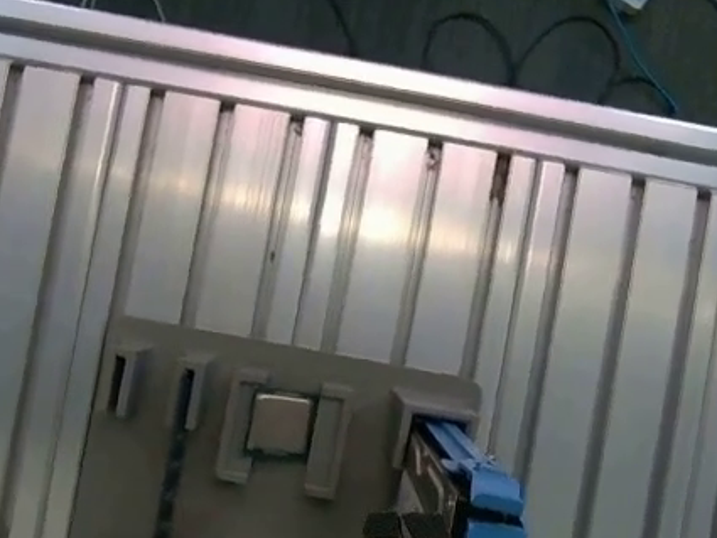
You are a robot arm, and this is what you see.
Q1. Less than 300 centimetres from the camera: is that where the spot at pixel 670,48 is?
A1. yes

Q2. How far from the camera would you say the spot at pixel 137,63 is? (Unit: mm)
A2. about 379 millimetres

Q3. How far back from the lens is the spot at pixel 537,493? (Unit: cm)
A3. about 37.6 centimetres

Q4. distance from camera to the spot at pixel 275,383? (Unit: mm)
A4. about 362 millimetres

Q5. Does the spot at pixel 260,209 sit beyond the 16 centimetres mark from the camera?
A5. yes

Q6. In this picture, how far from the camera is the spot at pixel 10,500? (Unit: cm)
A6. about 36.7 centimetres

